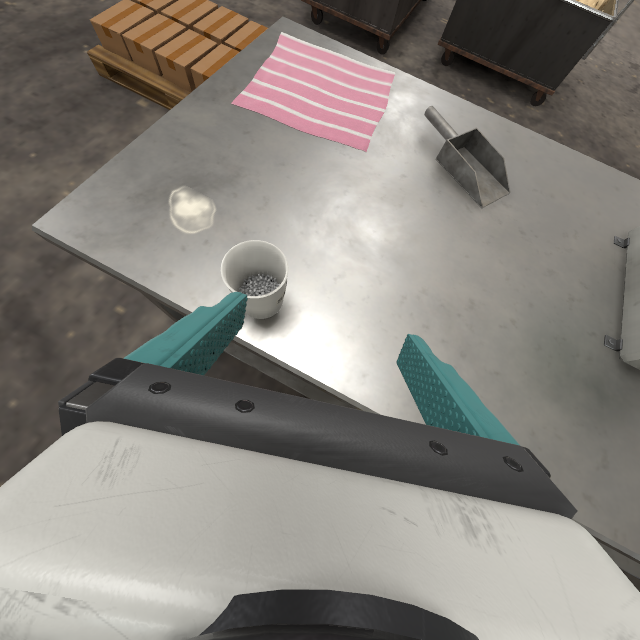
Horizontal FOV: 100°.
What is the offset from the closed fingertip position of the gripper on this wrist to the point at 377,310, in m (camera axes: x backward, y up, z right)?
(-0.260, 0.023, 0.092)

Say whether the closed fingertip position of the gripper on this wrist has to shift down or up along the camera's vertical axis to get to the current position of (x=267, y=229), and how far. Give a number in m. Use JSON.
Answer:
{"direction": "up", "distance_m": 0.167}

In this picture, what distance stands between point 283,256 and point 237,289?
98 mm

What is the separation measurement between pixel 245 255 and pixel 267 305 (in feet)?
0.25

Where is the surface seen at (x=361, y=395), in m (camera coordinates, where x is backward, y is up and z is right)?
(-0.395, -0.111, 0.061)

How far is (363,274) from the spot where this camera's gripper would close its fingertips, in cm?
30.1

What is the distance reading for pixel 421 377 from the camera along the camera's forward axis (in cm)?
15.0

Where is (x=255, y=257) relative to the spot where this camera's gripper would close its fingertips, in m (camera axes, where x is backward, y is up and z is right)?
(-0.195, 0.096, -0.095)

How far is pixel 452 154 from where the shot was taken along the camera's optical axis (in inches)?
21.58

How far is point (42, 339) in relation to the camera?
1166mm

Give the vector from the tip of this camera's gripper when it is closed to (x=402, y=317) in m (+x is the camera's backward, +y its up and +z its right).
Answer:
(-0.261, 0.011, 0.134)

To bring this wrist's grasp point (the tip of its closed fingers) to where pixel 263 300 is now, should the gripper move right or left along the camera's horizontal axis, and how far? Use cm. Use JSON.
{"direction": "left", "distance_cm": 7.5}

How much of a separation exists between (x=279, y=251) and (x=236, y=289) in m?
0.09

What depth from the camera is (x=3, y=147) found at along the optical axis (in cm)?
147.2

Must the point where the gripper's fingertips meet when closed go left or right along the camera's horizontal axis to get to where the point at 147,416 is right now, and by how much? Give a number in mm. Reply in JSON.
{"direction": "left", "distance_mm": 40}

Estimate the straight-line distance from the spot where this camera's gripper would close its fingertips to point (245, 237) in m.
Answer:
0.34

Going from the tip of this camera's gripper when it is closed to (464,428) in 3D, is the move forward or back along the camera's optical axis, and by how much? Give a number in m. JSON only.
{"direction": "back", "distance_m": 0.080}

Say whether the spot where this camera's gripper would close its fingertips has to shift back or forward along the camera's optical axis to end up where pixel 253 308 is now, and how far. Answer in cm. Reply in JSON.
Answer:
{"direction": "forward", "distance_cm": 18.0}

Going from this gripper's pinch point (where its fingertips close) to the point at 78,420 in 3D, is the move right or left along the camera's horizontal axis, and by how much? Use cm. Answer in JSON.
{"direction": "left", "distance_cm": 6.4}

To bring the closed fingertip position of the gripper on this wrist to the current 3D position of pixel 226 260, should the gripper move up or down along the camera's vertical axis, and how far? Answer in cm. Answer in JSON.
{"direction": "up", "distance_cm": 8.3}
